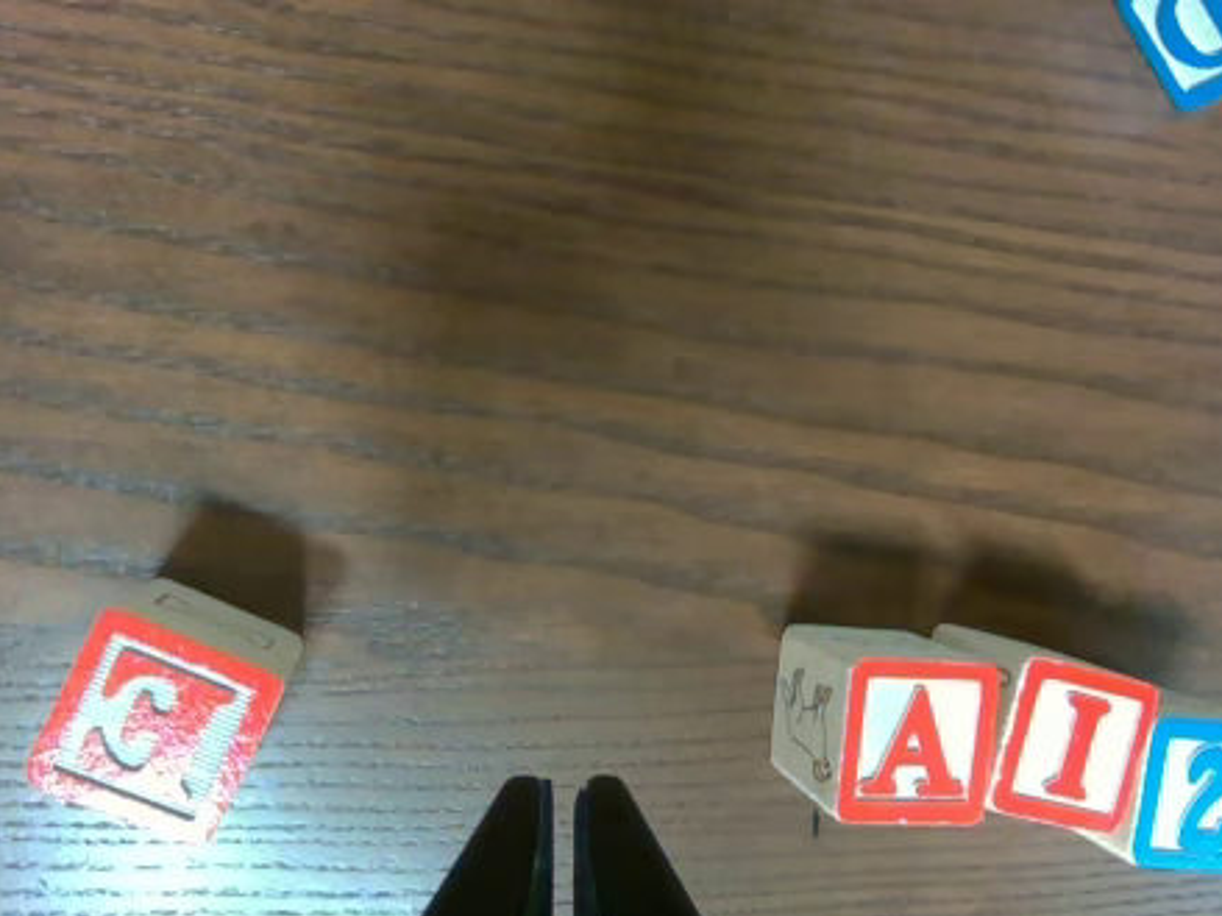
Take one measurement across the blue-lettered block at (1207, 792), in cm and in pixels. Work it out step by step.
Physical span ≈ 2.9 cm
Endpoints: (1194, 870), (1219, 721)
Apparent span = √((1219 − 1194)² + (870 − 721)²) = 151 px
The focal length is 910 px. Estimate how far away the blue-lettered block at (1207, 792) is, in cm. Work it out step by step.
Distance = focal length × physical span / apparent span = 910 × 2.9 / 151 = 17.5 cm
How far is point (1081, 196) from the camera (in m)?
0.192
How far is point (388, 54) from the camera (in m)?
0.165
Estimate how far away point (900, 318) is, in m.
0.187
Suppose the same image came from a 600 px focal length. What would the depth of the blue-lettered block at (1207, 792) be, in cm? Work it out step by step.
Distance = focal length × physical span / apparent span = 600 × 2.9 / 151 = 11.5 cm
